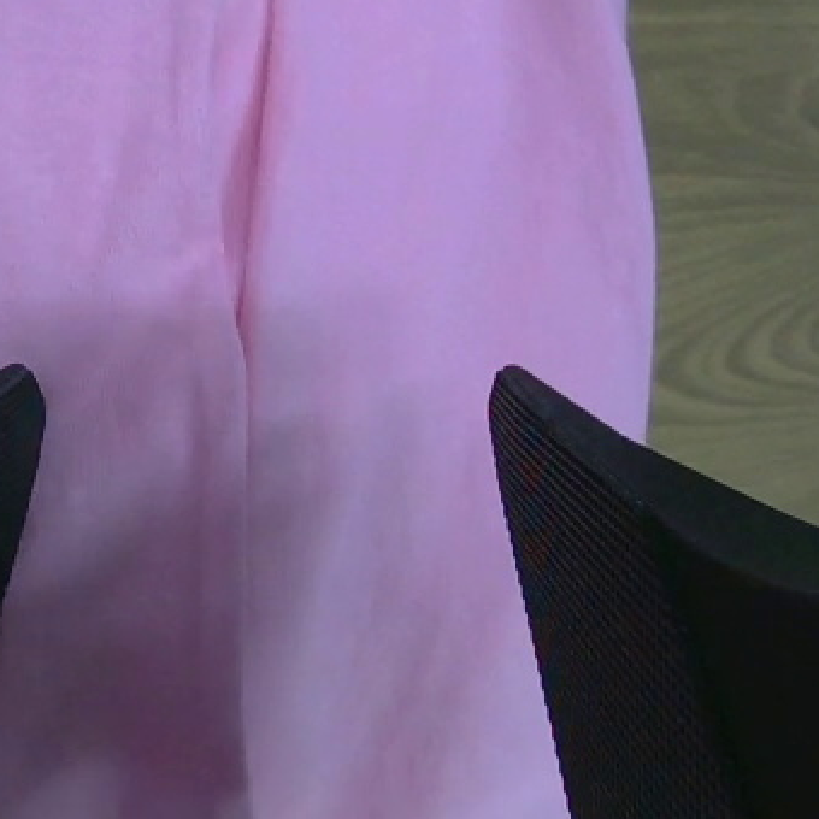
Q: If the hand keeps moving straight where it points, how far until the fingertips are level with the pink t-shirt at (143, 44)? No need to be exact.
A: approx. 5 cm
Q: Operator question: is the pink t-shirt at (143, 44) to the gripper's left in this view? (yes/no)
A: yes
